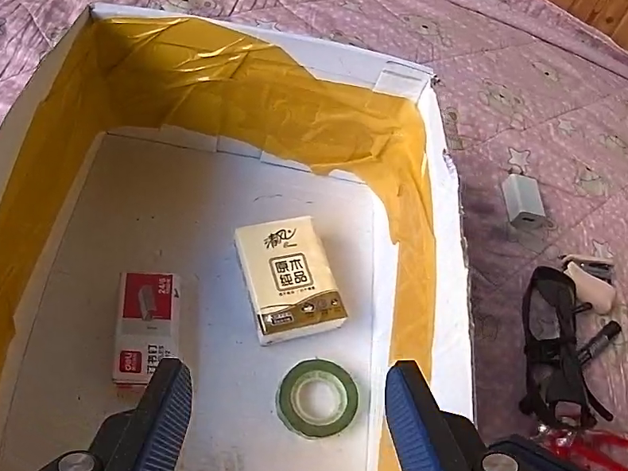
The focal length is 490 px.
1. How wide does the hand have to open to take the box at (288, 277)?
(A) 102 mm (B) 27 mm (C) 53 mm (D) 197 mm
C
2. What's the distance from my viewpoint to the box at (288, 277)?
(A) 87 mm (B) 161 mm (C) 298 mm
C
